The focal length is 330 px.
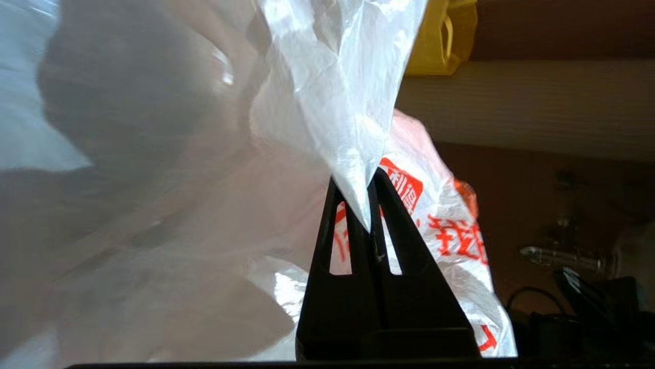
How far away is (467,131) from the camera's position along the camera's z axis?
0.57 meters

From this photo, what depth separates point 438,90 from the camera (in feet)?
1.85

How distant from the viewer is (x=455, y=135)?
1.901ft

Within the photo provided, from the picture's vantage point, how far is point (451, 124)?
577 millimetres

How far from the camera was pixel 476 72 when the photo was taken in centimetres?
52.9

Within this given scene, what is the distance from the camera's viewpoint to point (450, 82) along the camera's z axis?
54.8 centimetres

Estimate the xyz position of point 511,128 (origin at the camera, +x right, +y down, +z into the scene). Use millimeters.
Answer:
(298, -97, 534)

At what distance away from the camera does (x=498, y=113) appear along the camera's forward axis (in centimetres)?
53.1

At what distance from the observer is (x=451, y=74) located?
0.54 m

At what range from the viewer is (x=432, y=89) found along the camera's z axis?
1.863 ft
